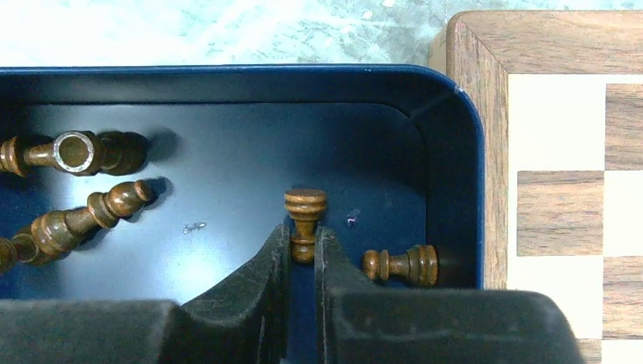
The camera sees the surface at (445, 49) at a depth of 0.134 m.
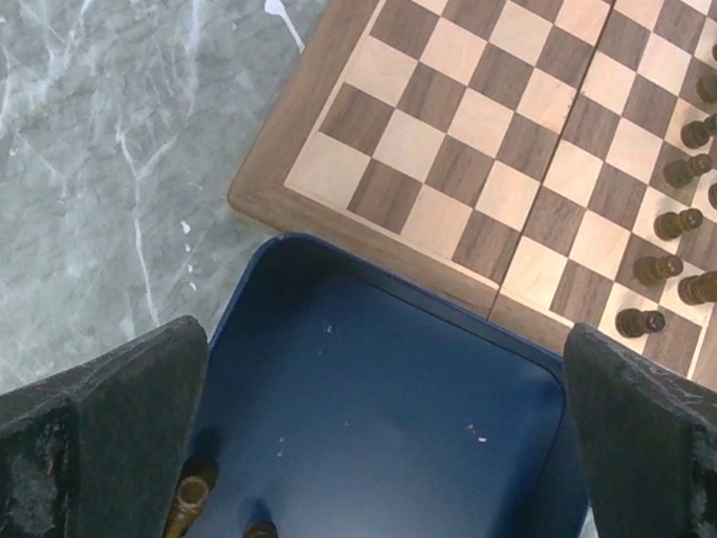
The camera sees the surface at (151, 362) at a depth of 0.122 m.
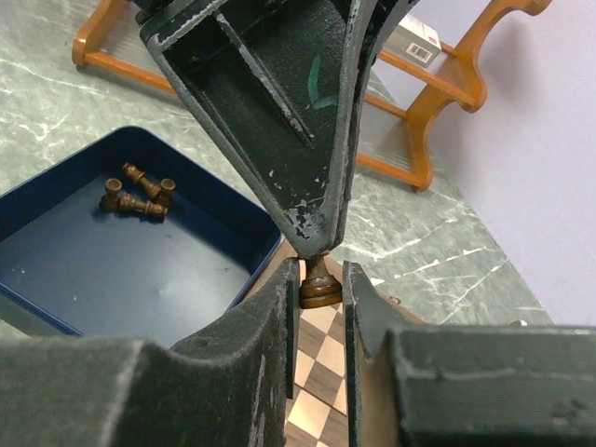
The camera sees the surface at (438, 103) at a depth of 0.627 m.
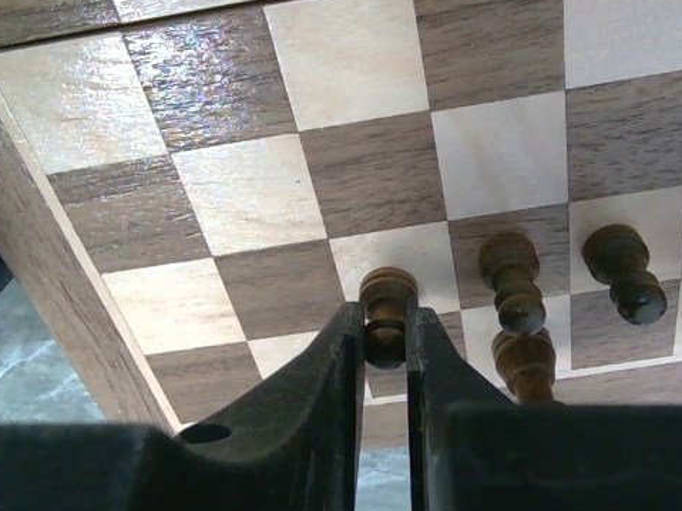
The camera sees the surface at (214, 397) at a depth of 0.196 m.
